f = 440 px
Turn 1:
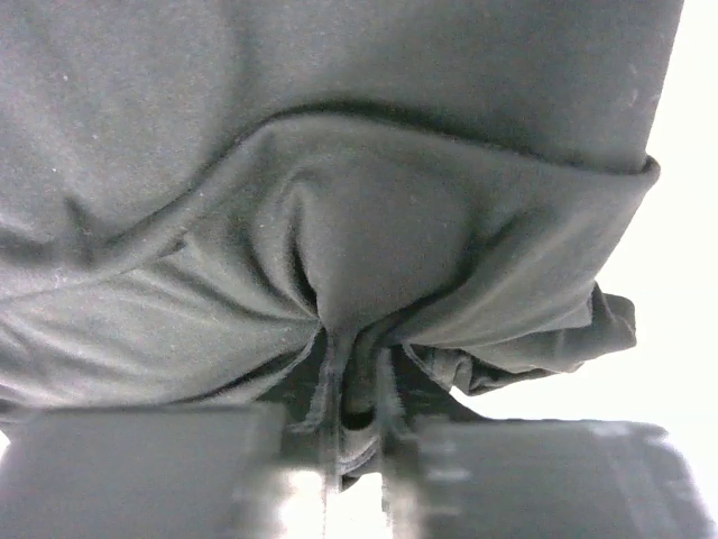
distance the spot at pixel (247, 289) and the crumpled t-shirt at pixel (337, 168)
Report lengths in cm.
5.0
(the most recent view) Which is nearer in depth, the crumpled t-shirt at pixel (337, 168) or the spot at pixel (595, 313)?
crumpled t-shirt at pixel (337, 168)
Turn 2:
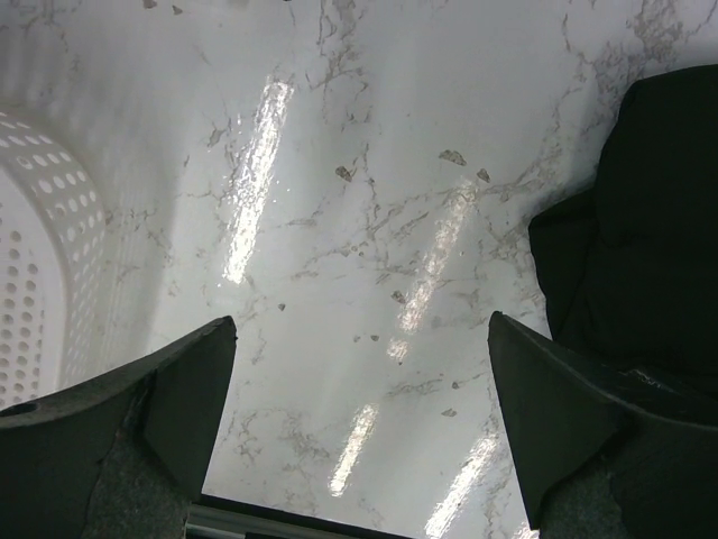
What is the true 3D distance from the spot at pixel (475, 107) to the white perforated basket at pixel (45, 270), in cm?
21.5
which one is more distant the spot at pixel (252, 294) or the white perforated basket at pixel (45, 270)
spot at pixel (252, 294)
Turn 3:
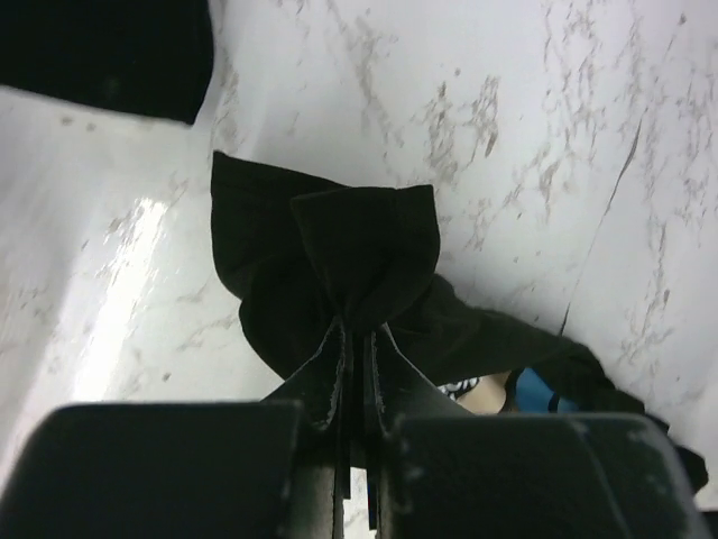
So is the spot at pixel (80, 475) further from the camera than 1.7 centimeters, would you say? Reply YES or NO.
YES.
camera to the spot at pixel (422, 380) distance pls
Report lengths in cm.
9.1
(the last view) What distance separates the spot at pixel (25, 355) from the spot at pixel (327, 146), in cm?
24.0
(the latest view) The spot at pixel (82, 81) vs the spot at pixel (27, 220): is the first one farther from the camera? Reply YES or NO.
NO.
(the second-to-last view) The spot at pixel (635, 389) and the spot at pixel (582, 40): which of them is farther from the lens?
spot at pixel (582, 40)
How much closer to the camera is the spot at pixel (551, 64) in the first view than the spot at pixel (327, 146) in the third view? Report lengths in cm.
22.1
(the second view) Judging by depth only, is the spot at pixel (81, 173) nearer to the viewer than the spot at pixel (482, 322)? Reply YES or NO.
YES.
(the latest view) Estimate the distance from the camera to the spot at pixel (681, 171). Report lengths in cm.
41.6
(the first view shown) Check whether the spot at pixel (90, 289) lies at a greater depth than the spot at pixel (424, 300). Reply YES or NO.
YES.
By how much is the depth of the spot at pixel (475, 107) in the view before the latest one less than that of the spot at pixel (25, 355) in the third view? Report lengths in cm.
4.1
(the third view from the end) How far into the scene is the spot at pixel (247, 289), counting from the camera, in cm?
13.7
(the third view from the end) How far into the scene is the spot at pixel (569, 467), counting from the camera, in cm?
3.1
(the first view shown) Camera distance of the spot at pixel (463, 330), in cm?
12.7
